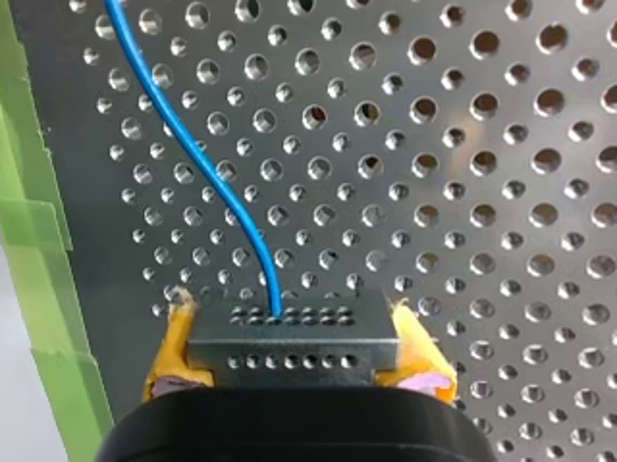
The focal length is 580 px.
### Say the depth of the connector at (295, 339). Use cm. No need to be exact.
11 centimeters.

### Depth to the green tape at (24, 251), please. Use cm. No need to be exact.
29 centimeters.

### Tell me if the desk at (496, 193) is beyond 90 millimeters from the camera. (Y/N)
Y.

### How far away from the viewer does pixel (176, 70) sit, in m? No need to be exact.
0.23 meters.

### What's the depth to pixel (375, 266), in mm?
241 millimeters.

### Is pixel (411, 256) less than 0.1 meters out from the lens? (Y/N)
N.

